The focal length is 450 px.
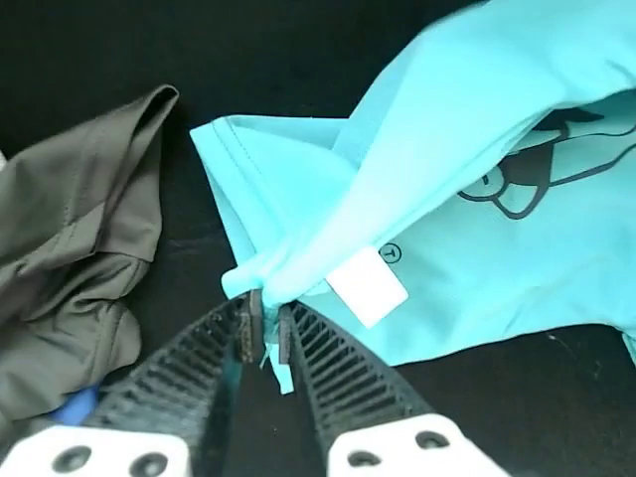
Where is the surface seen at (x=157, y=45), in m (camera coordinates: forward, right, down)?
(0.207, -0.068, -0.085)

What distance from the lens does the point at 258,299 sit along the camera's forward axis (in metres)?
0.132

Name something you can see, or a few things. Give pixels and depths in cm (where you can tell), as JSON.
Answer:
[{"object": "crumpled grey-brown shirt", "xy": [79, 239], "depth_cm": 19.2}, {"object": "turquoise shirt", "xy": [476, 189]}]

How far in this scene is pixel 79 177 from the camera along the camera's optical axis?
7.28 inches

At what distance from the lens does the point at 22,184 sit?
7.21 inches

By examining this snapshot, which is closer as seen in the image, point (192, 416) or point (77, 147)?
point (192, 416)

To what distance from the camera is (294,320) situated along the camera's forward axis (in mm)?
124

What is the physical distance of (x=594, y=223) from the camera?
0.629 ft

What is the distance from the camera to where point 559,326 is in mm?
221

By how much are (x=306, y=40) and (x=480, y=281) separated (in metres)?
0.131

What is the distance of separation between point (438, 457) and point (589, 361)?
19.1 cm

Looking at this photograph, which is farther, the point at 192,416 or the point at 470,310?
the point at 470,310

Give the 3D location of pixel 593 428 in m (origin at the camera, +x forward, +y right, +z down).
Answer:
(0.227, 0.144, 0.099)

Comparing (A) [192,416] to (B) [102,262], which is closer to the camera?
(A) [192,416]

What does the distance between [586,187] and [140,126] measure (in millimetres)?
185

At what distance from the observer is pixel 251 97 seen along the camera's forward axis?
20.5 cm

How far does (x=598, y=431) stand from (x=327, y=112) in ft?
0.682

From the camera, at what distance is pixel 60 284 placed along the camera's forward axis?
20.4 centimetres
